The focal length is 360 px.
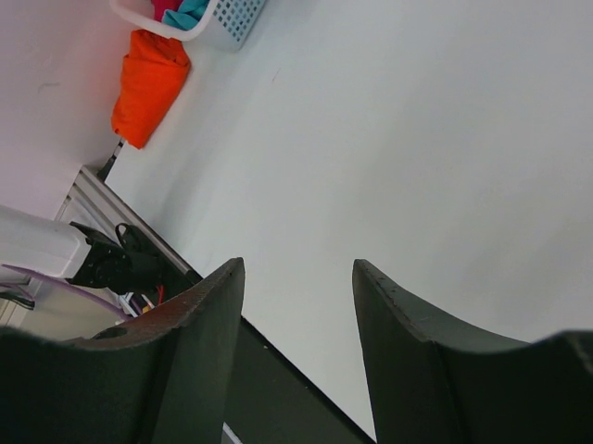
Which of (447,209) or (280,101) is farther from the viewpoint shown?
(280,101)

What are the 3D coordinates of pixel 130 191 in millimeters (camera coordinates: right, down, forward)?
(-313, -61, 661)

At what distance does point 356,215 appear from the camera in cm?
45.1

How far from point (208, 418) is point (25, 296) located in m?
0.867

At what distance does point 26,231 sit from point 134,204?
0.255m

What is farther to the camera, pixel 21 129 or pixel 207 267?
pixel 21 129

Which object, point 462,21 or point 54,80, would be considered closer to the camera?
point 462,21

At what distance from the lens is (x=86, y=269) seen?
0.459 metres

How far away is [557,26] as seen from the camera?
378 millimetres

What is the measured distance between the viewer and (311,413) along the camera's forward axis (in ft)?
1.432

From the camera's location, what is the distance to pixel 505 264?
36.7cm

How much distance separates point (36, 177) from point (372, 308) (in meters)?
0.770

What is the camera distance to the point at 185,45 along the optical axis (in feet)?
2.139

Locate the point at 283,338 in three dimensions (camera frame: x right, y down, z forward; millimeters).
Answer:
(-23, 149, 472)

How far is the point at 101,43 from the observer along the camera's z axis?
0.631 meters

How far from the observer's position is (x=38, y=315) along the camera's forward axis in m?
0.748

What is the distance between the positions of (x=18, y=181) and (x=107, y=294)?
0.863 feet
